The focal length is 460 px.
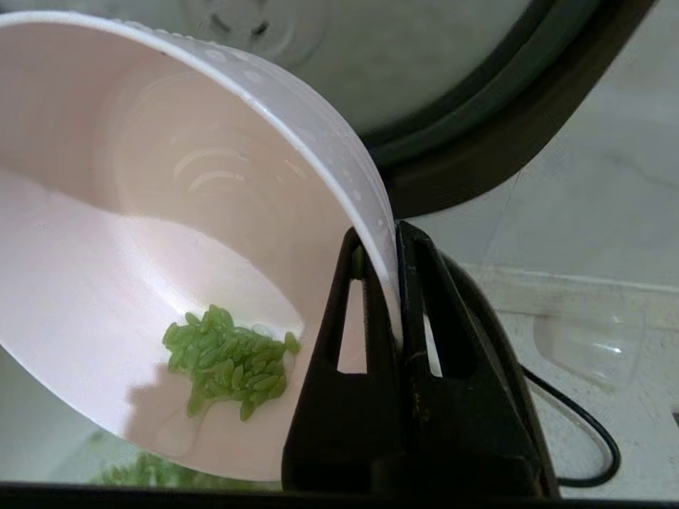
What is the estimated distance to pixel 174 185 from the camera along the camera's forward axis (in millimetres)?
182

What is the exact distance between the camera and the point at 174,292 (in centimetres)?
19.6

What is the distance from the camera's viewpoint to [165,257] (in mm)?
194

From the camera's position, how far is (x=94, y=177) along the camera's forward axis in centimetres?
17.5

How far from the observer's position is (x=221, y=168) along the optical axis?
0.175m

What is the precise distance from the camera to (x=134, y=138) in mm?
172

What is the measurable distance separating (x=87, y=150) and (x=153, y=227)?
0.125 feet

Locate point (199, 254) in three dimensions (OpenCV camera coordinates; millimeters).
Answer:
(-58, 0, 192)

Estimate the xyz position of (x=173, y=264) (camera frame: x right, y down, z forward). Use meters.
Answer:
(-0.070, 0.004, 0.195)

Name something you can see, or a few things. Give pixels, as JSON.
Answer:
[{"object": "bowl", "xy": [100, 232]}]

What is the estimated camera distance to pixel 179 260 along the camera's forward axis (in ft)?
0.636

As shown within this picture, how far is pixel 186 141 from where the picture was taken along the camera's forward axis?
17.2cm
